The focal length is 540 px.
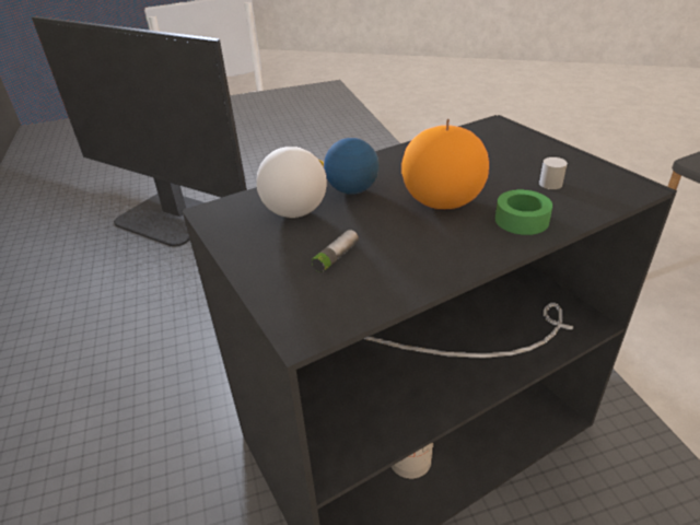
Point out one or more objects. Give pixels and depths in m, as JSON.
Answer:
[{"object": "ball", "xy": [291, 182], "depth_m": 0.481}, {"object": "cap", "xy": [552, 173], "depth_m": 0.537}]

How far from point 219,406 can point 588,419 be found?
53.6 centimetres

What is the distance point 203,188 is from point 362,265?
0.758 m

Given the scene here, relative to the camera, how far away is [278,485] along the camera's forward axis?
614 mm

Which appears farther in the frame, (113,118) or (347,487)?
(113,118)

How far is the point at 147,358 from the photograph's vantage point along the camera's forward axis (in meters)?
0.902

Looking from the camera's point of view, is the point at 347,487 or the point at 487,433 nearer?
the point at 347,487

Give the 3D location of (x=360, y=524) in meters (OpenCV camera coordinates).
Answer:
(0.013, 0.319, 0.653)

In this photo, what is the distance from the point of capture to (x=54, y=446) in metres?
0.769

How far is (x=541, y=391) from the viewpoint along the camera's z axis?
2.631ft

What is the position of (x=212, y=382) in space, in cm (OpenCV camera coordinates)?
(-21.8, 19.0, 85.3)

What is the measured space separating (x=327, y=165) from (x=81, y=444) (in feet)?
1.846

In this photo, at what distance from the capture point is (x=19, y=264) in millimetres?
1142

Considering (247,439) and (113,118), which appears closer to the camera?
(247,439)

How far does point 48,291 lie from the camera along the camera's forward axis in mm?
1061

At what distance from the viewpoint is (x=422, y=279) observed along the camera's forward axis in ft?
1.441

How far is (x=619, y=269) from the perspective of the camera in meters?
0.619

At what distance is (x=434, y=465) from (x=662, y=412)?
42.53 inches
